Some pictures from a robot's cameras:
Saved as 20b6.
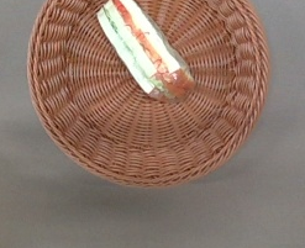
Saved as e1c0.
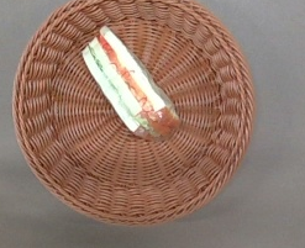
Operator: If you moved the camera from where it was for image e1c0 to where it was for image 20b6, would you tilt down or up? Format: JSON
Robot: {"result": "down"}
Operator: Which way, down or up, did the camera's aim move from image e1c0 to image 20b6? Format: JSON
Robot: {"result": "down"}
